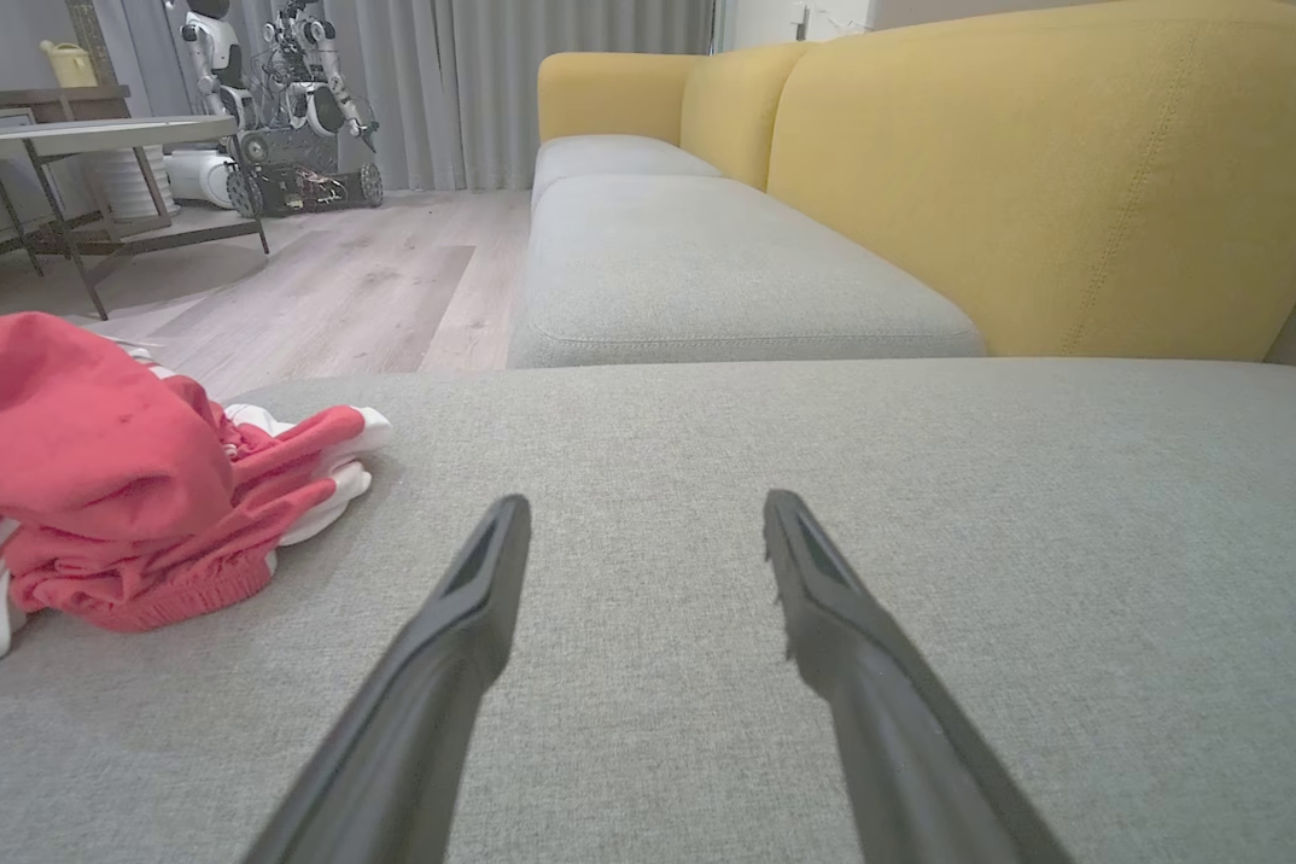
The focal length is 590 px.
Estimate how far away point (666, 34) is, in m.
3.230
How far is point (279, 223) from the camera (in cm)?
261.7
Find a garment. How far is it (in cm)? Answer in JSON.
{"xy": [82, 496], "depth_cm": 18.8}
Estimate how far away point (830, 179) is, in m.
1.182
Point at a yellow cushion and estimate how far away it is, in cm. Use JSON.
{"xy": [1091, 161], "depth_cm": 59.1}
